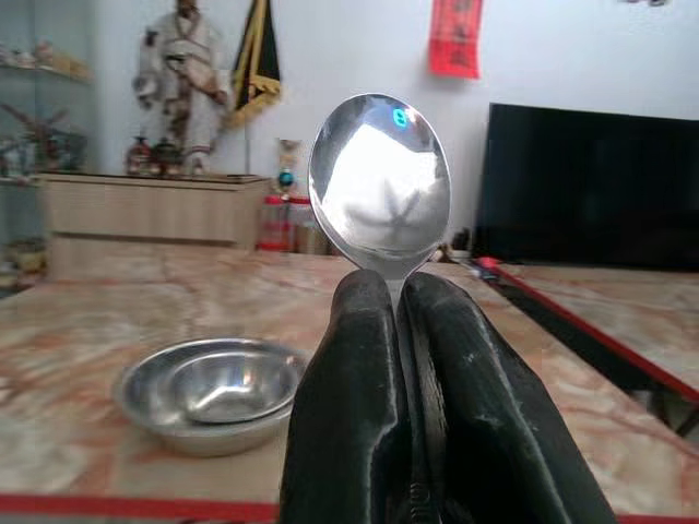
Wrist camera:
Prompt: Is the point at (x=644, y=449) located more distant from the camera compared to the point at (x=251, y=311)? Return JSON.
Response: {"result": false}

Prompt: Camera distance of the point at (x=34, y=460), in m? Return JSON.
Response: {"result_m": 0.331}

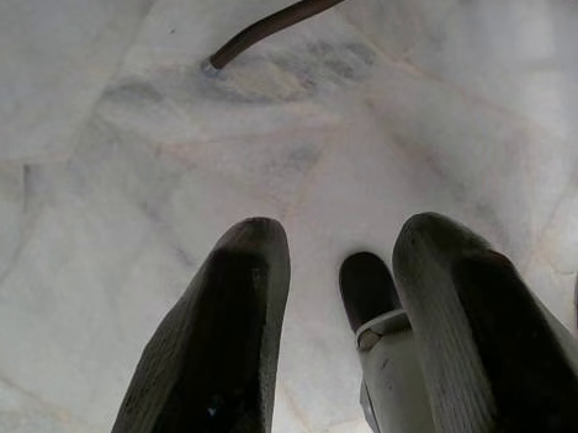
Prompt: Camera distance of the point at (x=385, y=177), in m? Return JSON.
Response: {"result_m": 0.665}

